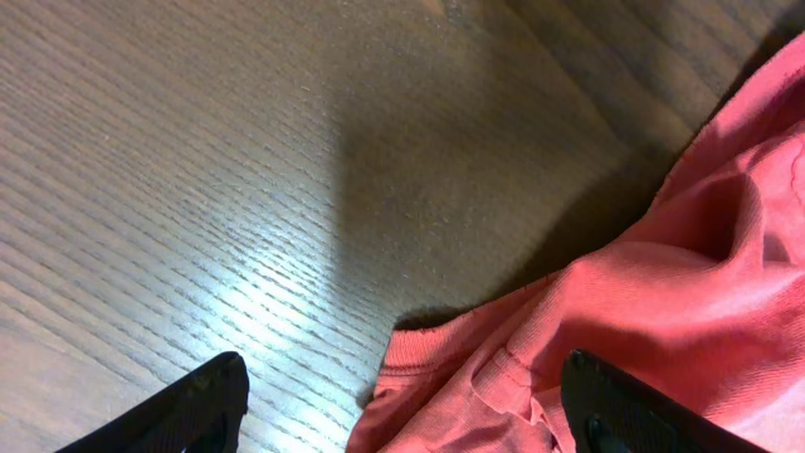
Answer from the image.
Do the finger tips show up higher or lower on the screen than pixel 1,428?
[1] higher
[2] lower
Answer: [1]
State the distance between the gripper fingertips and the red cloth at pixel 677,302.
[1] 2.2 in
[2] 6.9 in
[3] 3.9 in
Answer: [3]
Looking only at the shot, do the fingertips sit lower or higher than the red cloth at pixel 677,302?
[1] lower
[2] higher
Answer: [1]
